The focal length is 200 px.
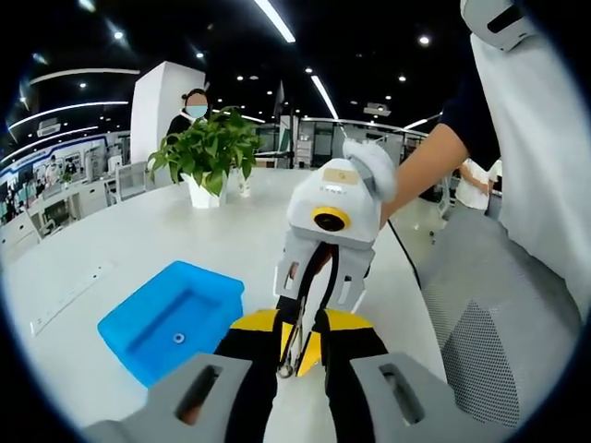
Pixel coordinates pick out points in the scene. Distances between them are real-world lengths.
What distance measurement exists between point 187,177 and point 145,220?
0.21 meters

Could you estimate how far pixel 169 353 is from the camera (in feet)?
0.48

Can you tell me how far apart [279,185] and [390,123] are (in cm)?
560.5

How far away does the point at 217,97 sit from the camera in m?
4.04

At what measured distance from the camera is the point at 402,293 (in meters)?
0.27

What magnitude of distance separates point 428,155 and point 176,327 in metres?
0.40

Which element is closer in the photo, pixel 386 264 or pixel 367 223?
pixel 367 223

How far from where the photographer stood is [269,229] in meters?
0.49

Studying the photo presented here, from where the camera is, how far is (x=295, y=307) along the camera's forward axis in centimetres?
15.6

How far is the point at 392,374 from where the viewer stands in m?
0.05

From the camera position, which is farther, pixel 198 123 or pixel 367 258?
pixel 198 123

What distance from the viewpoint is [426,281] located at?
0.950ft

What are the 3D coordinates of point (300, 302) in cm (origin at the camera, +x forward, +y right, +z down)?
(15.8, 0.1, 6.9)

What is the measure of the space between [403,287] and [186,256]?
0.41 m

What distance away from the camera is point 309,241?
0.593 feet

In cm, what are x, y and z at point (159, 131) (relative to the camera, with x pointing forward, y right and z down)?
(218.5, -214.9, -139.6)

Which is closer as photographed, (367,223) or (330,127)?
(367,223)

